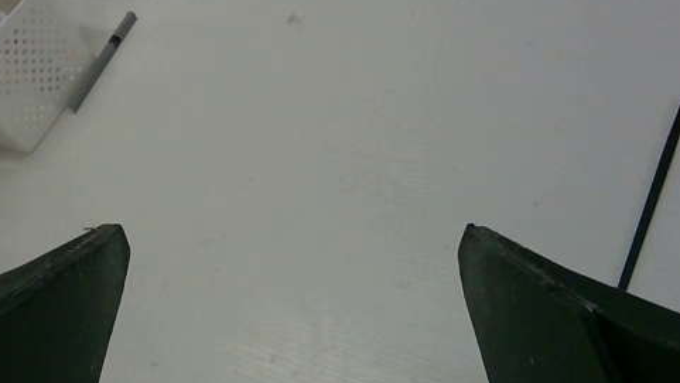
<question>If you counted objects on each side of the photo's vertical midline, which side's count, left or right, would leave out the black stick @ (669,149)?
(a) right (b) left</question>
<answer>(b) left</answer>
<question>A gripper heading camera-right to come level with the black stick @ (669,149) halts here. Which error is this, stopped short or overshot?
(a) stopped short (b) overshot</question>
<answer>(a) stopped short</answer>
